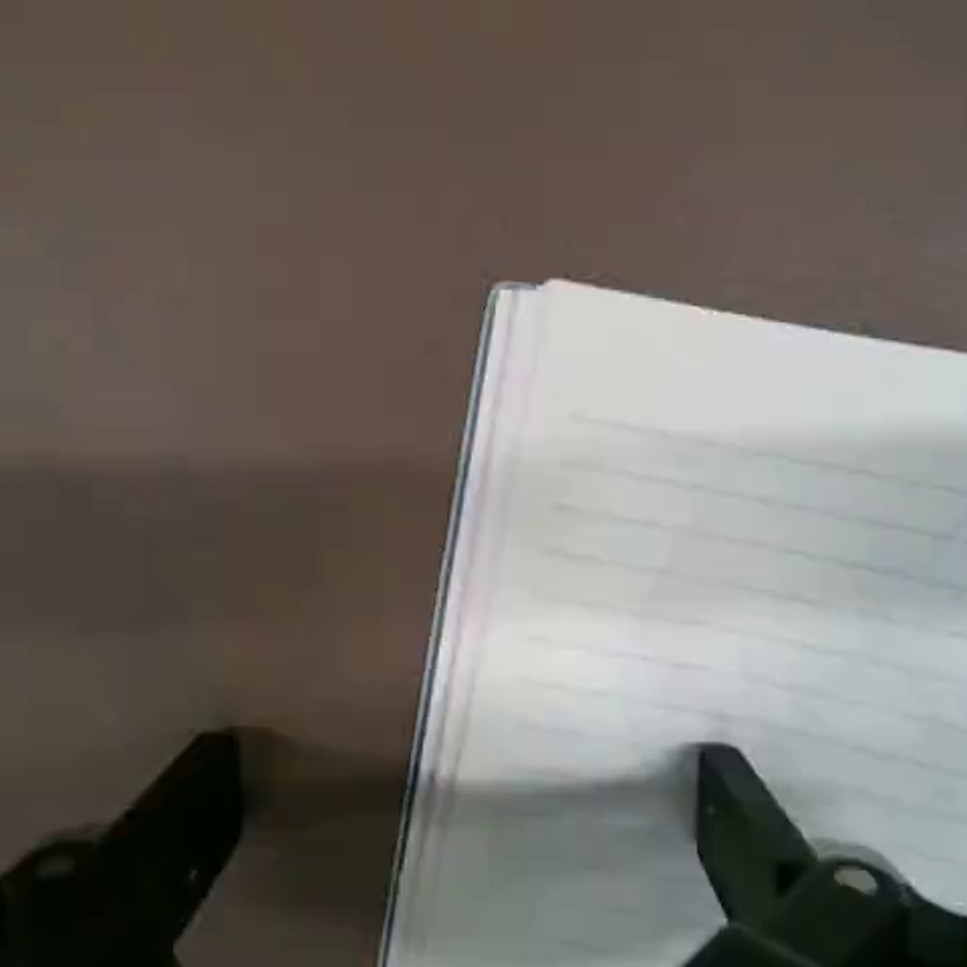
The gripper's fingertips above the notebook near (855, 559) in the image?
No.
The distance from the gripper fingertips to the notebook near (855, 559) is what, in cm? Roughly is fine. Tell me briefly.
Around 8 cm to the notebook near (855, 559).
